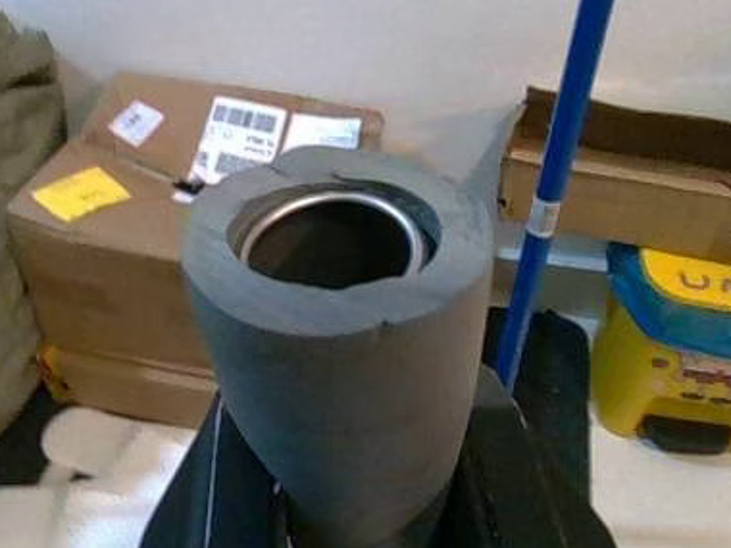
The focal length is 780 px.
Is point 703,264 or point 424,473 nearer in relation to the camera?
point 424,473

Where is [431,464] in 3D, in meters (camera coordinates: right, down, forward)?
(0.006, 0.017, 0.070)

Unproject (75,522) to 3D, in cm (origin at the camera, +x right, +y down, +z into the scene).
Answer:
(-34.2, 29.4, 87.3)

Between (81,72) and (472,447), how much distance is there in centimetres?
104.9

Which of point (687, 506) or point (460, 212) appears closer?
point (460, 212)

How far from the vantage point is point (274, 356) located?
0.197ft

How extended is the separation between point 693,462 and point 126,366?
28.16 inches

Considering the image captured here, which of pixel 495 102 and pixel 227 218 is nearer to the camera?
pixel 227 218

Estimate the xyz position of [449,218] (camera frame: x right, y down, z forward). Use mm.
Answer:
(7, -5, 69)

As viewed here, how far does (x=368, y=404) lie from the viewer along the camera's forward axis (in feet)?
0.205

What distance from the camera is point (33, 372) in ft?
3.075

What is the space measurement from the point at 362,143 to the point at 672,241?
36.7 cm

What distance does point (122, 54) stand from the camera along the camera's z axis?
97.9 cm

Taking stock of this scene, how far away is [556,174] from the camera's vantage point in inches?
22.41

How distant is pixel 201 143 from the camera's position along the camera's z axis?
37.43 inches

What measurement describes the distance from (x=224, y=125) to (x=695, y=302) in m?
0.582

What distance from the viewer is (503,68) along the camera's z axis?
3.027 ft

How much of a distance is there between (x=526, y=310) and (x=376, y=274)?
614mm

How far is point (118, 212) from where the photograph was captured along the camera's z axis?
826mm

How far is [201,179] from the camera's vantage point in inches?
36.50

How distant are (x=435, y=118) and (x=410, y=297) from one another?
0.944 m
